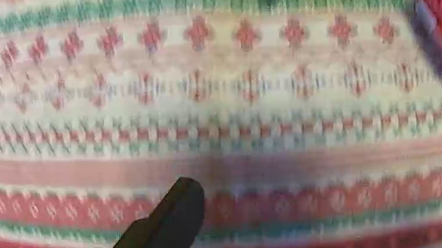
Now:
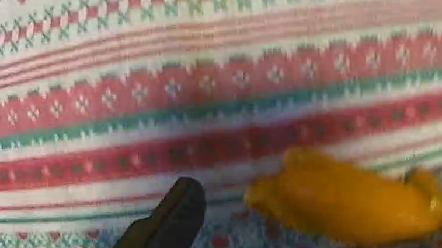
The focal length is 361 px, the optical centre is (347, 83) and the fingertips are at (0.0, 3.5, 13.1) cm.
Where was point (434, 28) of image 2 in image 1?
[421, 169]
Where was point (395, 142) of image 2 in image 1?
out of view
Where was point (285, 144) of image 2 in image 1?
out of view
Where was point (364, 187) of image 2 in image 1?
out of view
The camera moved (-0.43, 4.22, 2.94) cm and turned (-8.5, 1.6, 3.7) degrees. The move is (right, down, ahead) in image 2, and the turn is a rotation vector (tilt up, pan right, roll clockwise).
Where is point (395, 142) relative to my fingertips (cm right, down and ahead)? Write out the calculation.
Same point in image 1: out of view, so can't triangulate
Depth by eye ≈ 15.0 cm
Right of the camera = (x − centre x) × depth / focal length = (395 − 347) × 15.0 / 361 = 2.0 cm
Down from the camera = (y − centre y) × depth / focal length = (142 − 83) × 15.0 / 361 = 2.5 cm
Offset = (right, down, depth) − fingertips = (2.0, 2.5, 15.0) − (0.0, 3.5, 13.1) = (2.0, -1.0, 1.9) cm
Between the fingers? no
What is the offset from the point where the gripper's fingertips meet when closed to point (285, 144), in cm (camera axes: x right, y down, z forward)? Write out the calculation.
Same point in image 1: out of view, so can't triangulate
Depth by eye ≈ 13.9 cm
Right of the camera = (x − centre x) × depth / focal length = (285 − 347) × 13.9 / 361 = -2.4 cm
Down from the camera = (y − centre y) × depth / focal length = (144 − 83) × 13.9 / 361 = 2.3 cm
Offset = (right, down, depth) − fingertips = (-2.4, 2.3, 13.9) − (0.0, 3.5, 13.1) = (-2.4, -1.2, 0.8) cm
Between the fingers? maybe
